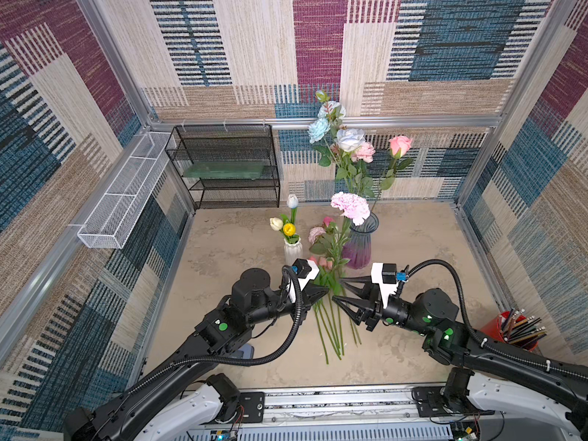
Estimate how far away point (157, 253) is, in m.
1.01
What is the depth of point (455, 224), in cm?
116.0
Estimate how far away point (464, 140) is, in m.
1.05
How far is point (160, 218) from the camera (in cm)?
103.2
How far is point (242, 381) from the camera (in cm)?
79.8
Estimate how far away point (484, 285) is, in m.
0.98
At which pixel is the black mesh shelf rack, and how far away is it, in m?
(218, 164), 1.088 m
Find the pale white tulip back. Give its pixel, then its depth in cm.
(292, 201), 81.4 cm
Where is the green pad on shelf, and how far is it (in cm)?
(197, 169), 100.1 cm
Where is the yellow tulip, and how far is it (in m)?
(289, 229), 0.737 m
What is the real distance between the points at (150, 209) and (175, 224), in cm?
17.7
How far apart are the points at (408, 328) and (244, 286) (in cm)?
34.4
